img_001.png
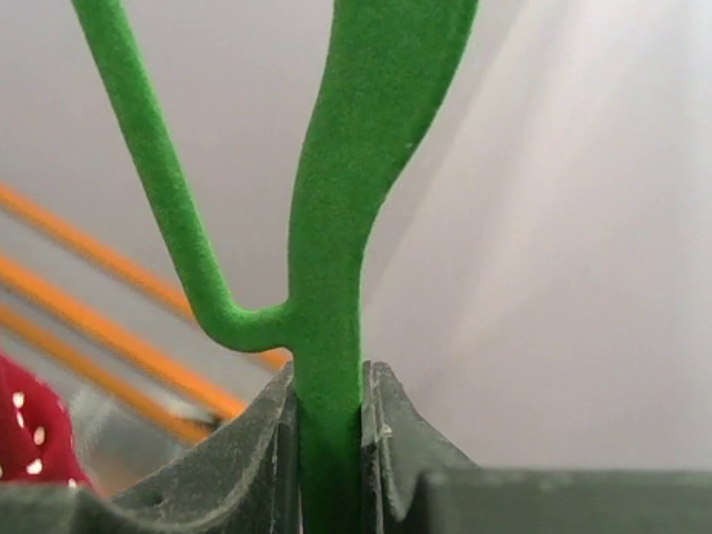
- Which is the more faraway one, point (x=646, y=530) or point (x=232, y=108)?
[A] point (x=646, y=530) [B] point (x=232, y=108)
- B
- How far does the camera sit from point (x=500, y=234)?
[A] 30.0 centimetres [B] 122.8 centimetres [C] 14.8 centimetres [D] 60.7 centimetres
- D
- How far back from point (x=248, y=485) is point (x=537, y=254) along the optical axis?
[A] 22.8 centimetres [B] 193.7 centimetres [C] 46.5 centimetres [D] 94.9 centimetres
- C
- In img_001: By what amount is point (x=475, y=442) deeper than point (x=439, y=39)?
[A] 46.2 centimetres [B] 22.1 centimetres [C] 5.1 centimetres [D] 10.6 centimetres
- A
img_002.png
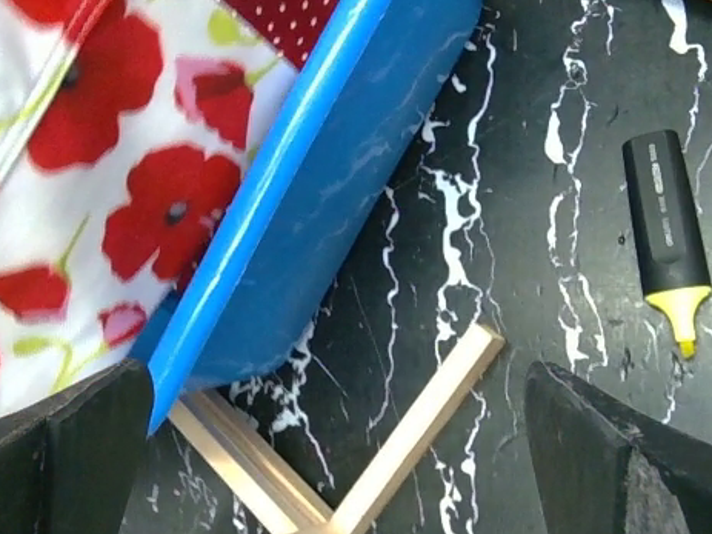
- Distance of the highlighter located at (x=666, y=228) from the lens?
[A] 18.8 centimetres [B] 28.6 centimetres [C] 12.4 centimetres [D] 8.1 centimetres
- B
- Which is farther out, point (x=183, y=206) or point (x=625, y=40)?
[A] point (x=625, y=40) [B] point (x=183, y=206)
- A
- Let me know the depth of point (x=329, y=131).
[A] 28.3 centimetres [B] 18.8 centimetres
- A
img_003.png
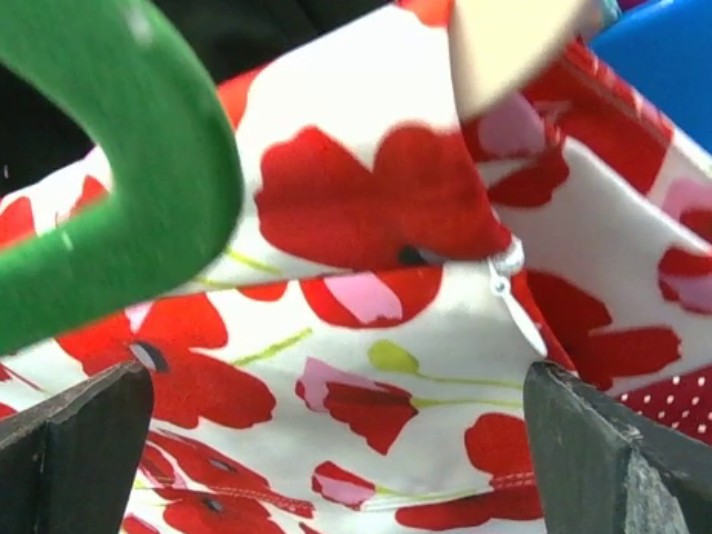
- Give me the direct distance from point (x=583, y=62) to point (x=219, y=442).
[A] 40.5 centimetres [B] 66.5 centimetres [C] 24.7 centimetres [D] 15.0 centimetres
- D
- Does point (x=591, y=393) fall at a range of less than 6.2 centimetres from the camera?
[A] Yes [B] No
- B
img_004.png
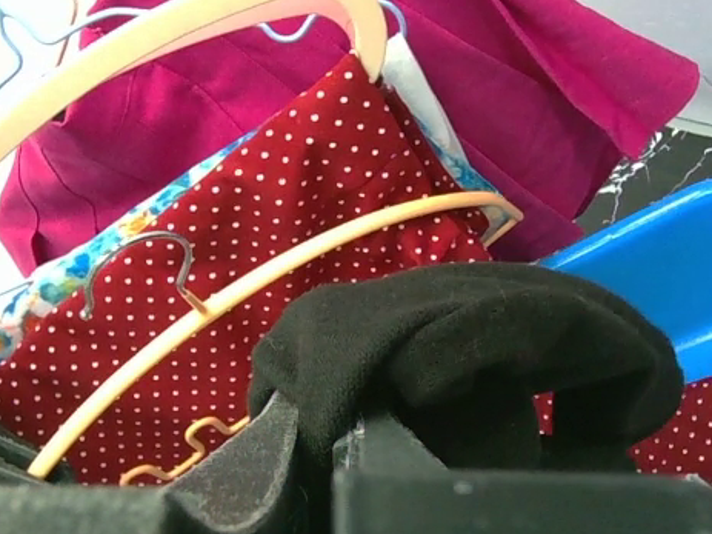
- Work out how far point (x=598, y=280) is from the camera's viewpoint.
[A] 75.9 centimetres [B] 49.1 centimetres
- B
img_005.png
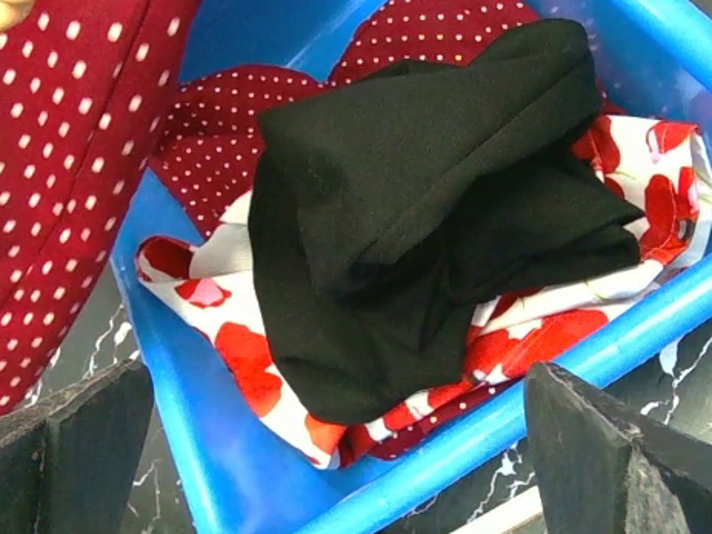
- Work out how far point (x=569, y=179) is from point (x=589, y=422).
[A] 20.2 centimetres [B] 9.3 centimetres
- A
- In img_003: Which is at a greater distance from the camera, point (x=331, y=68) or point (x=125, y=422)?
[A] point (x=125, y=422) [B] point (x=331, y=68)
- A
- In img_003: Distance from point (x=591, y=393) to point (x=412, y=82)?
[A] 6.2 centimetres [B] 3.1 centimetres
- A
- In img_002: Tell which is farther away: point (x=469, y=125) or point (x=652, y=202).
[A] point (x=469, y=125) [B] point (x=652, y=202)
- A
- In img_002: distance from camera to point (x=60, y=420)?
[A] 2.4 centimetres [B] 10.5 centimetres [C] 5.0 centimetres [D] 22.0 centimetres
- B
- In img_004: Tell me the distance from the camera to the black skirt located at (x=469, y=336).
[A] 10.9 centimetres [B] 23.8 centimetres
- A
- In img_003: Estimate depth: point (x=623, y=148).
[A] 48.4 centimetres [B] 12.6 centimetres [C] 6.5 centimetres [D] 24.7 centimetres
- B
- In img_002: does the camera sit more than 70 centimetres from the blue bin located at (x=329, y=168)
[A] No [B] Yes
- A
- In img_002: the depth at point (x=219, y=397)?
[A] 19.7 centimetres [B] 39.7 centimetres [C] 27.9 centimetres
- B
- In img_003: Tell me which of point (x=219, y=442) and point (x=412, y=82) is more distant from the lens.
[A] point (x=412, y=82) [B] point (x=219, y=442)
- B
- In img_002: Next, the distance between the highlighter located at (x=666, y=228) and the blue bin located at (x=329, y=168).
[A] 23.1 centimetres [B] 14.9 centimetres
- B
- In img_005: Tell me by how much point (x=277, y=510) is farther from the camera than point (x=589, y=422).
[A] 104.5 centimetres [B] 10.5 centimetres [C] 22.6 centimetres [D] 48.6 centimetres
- C
